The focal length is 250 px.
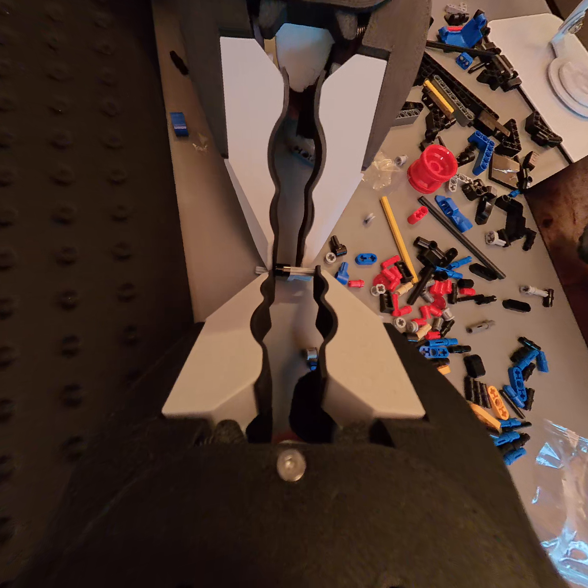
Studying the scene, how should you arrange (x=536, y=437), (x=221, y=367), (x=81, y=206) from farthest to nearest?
1. (x=536, y=437)
2. (x=81, y=206)
3. (x=221, y=367)

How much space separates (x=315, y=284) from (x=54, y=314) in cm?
12.2

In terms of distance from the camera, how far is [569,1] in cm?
35.4

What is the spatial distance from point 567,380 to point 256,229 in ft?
0.873

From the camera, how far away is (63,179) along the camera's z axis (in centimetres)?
12.7

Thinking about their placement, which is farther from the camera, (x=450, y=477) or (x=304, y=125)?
(x=304, y=125)

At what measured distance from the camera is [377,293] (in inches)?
6.73

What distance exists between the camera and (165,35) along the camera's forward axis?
184 mm

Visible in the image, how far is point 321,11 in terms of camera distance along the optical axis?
9.2 centimetres

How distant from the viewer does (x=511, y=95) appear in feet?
0.885

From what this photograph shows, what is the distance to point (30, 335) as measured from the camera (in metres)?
0.109

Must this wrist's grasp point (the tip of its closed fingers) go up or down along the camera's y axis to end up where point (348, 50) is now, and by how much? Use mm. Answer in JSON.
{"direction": "up", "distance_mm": 89}

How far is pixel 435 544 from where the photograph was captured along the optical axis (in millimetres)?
40

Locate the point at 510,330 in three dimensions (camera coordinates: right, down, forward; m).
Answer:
(0.171, 0.029, 0.195)

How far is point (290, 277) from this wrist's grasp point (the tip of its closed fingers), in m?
0.007

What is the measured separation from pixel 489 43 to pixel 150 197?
1.280 feet

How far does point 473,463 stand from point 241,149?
0.433 feet

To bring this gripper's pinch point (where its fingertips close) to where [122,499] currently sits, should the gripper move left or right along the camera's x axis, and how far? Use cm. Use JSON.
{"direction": "left", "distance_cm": 3.1}

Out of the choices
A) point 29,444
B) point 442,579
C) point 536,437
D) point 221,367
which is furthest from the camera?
point 536,437

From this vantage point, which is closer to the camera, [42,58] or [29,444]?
[29,444]

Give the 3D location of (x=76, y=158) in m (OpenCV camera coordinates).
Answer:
(-0.115, -0.072, 0.131)

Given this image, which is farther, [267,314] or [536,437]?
[536,437]

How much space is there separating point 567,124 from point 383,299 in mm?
327

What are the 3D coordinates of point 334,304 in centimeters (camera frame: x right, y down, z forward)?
(1.7, 0.4, 10.2)

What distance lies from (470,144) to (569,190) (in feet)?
0.284

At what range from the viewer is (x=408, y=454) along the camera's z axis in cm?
5.5

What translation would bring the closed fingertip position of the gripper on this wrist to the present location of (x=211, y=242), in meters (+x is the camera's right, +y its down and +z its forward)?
(-0.053, -0.018, 0.005)
